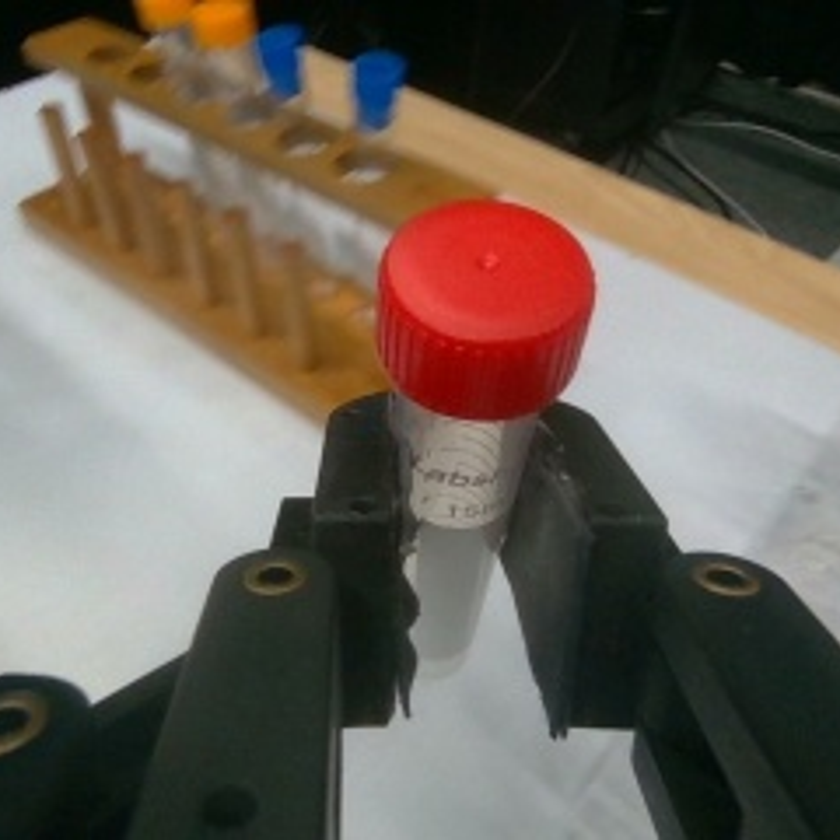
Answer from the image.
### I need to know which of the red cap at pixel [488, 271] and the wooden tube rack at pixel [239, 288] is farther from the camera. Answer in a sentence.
Of the red cap at pixel [488, 271] and the wooden tube rack at pixel [239, 288], the one with the larger depth is the wooden tube rack.

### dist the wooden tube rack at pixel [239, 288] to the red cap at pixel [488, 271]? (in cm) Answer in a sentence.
A straight line from the wooden tube rack at pixel [239, 288] to the red cap at pixel [488, 271] would be 24.1 centimeters long.

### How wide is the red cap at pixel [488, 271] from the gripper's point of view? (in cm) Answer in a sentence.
A gripper closing on the red cap at pixel [488, 271] needs an opening of about 1.7 centimeters.

